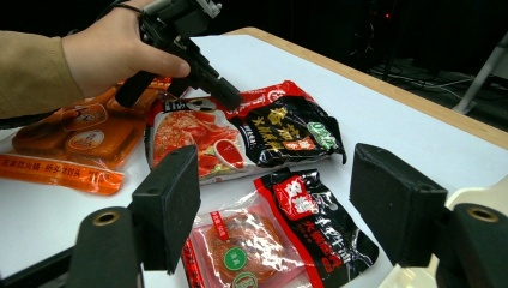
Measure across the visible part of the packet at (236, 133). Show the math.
Actual size ≈ 21.7 cm
Endpoints: (146, 147), (335, 118)
Size in pixels = √((335 − 146)² + (147 − 118)²) = 191 px
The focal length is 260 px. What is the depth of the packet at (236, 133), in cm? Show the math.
Distance from the camera = focal length × actual size ÷ size in pixels = 260 × 21.7 ÷ 191 = 29.5 cm
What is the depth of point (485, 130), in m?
0.355
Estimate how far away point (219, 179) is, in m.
0.267
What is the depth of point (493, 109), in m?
1.493
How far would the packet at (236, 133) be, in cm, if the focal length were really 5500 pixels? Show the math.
Distance from the camera = focal length × actual size ÷ size in pixels = 5500 × 21.7 ÷ 191 = 624.9 cm
